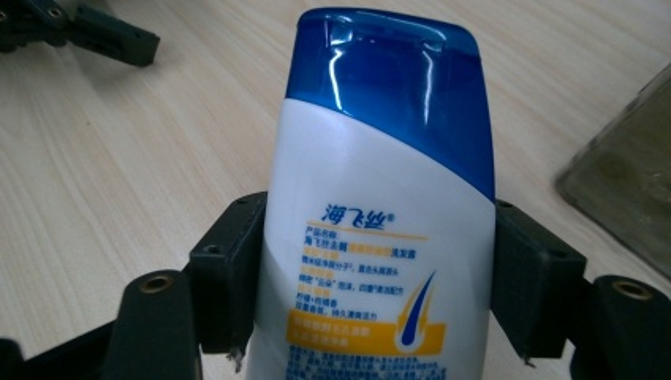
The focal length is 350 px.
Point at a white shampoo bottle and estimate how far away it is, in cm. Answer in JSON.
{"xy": [380, 238], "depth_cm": 7.0}
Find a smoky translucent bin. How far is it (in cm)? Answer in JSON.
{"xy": [632, 182], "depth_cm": 12.3}
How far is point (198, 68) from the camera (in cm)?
21.2
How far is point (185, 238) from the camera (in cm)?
16.7
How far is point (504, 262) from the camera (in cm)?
8.0
